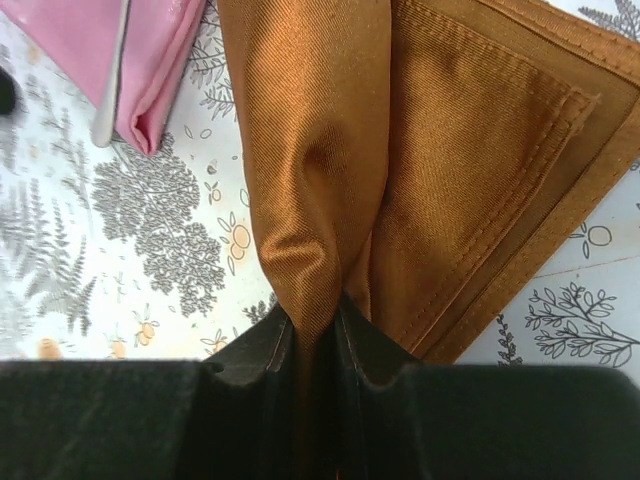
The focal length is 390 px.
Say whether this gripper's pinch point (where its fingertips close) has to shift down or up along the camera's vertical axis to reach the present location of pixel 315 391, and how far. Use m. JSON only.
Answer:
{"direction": "down", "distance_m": 0.020}

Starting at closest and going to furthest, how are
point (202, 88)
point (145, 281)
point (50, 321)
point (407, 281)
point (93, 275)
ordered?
point (407, 281), point (202, 88), point (145, 281), point (93, 275), point (50, 321)

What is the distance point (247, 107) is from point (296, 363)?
0.231 feet

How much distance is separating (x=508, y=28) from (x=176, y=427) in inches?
5.09

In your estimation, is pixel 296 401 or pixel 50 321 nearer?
pixel 296 401

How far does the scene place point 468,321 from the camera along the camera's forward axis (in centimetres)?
12.8

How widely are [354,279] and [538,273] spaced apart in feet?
0.18

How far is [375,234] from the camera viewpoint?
0.14 metres

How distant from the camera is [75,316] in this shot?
10.66 inches

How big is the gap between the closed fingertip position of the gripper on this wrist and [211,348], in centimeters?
8.2

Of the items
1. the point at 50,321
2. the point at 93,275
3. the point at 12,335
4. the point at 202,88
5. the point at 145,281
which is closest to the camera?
the point at 202,88

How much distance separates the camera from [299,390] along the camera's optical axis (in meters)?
0.10

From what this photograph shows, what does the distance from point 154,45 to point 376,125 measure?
12.5 centimetres

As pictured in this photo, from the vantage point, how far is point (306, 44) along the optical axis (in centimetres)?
10.1

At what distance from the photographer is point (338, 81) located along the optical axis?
4.04 inches

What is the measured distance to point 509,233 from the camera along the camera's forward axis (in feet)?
0.39

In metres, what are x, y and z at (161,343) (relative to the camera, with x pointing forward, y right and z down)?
(0.223, -0.090, 0.056)

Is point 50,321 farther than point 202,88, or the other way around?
point 50,321

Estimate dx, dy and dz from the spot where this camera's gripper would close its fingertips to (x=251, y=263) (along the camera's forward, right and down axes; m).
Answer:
(0.031, -0.030, -0.010)

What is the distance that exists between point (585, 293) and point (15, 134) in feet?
1.20

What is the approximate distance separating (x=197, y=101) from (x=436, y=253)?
134mm

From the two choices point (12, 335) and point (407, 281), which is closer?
point (407, 281)

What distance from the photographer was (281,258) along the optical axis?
10.3cm

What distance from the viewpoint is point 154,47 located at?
177 mm

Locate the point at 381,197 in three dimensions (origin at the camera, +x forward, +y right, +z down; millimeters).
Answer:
(125, 19, -15)

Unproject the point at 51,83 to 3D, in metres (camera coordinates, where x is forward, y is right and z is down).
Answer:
(0.255, -0.177, -0.106)

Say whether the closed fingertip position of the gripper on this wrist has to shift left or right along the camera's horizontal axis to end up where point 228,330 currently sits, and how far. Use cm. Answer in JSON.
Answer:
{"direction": "left", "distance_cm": 4.4}
